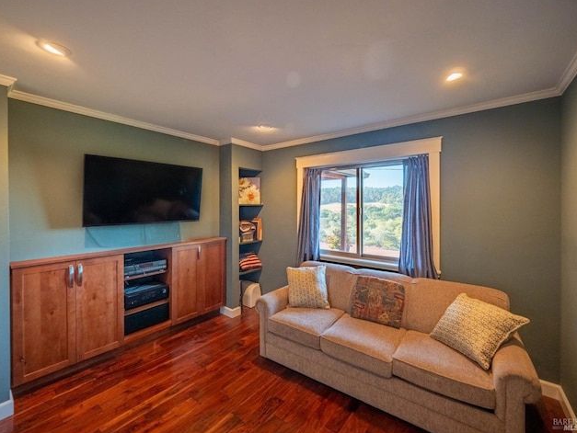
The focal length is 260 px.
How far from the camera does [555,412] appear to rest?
198cm

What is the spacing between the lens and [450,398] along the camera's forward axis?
65.4 inches

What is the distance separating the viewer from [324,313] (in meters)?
2.59

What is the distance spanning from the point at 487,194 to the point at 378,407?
208 centimetres

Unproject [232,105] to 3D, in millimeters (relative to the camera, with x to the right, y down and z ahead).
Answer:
(-531, -1057, 2436)

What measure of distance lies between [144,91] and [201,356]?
8.52 feet

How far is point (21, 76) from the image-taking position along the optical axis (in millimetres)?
1929

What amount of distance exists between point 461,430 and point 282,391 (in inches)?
50.8

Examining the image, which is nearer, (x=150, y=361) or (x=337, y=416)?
(x=337, y=416)

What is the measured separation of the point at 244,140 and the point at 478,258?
10.3 feet

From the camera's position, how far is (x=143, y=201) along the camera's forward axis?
289 cm

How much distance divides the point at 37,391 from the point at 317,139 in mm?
3798

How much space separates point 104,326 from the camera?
257cm

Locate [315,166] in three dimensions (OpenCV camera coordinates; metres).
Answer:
(0.37, -0.69, 3.53)

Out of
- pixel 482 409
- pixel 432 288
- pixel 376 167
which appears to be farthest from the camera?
pixel 376 167

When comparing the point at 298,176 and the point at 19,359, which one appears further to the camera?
the point at 298,176

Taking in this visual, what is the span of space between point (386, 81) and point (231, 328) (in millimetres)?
3203

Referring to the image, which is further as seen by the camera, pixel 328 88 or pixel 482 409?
pixel 328 88

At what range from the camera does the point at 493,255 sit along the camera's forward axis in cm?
236

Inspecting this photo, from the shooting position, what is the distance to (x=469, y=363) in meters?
1.76

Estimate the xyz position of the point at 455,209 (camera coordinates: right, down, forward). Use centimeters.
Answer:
(166, -7, 255)

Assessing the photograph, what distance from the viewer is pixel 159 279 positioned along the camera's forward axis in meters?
3.20

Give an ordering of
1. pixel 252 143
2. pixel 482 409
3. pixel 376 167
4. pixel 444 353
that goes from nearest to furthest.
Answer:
pixel 482 409
pixel 444 353
pixel 376 167
pixel 252 143
